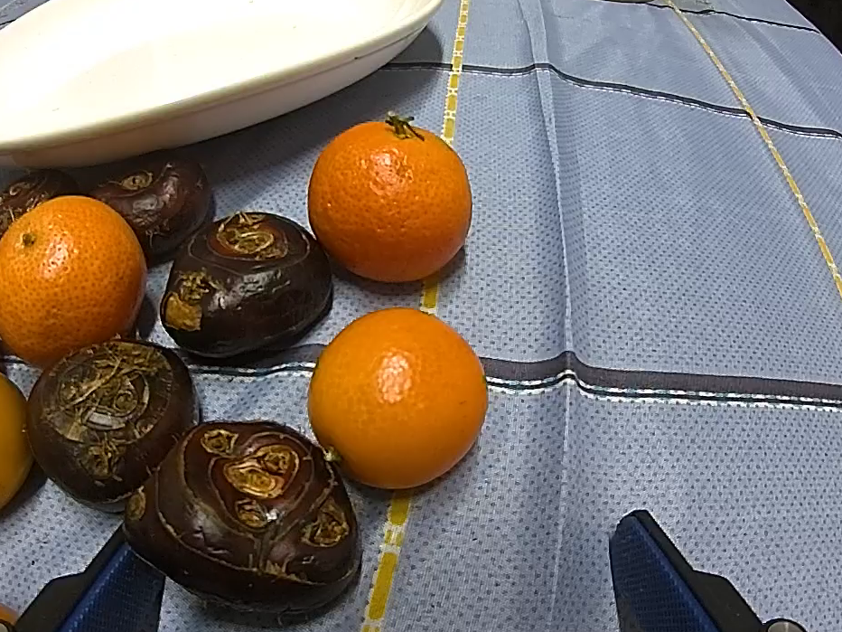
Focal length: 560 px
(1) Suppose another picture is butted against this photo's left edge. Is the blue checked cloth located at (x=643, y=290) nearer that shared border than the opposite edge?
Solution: no
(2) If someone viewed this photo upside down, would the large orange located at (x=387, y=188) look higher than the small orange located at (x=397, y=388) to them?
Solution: no
